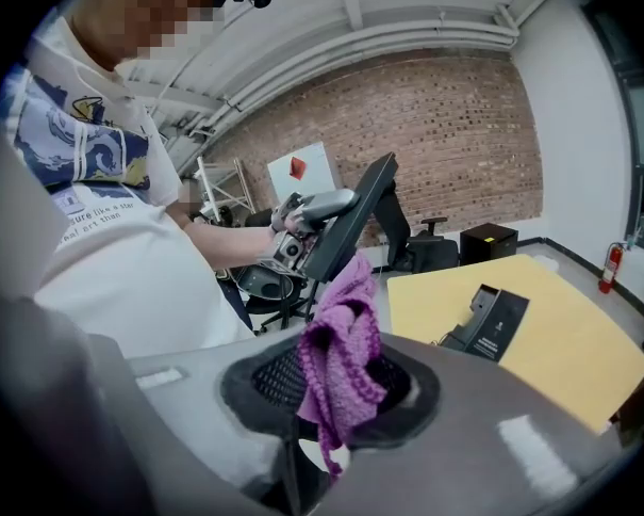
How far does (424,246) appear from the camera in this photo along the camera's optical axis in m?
1.001

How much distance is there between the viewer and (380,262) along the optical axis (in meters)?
1.924

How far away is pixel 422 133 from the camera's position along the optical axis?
119.4 cm

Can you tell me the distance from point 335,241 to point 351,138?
5.917 feet

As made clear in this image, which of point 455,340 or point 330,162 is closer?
point 455,340

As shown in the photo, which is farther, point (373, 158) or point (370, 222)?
point (370, 222)

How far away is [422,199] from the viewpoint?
4.872 feet

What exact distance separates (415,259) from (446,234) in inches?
36.92

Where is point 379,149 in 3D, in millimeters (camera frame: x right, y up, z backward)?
(581, 1120, -1407)

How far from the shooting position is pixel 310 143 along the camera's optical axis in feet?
5.190

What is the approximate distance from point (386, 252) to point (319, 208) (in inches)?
72.07

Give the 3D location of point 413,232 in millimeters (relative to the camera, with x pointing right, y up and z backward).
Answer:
(1045, 283, -1665)

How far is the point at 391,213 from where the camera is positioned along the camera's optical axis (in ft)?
3.998

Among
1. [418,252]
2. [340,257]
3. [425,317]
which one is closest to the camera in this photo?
[340,257]

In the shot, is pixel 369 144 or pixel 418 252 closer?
pixel 418 252

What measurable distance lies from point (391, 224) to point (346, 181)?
805mm

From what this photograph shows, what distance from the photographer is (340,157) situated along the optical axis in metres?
1.562

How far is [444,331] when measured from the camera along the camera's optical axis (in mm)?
302

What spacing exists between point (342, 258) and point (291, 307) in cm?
154.7

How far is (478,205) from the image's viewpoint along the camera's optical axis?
1.262 metres

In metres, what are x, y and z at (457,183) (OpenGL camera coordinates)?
(1.418, 0.778, -1.274)

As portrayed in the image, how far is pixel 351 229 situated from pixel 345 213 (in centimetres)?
3.0

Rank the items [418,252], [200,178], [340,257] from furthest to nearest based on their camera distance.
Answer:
[200,178] → [418,252] → [340,257]
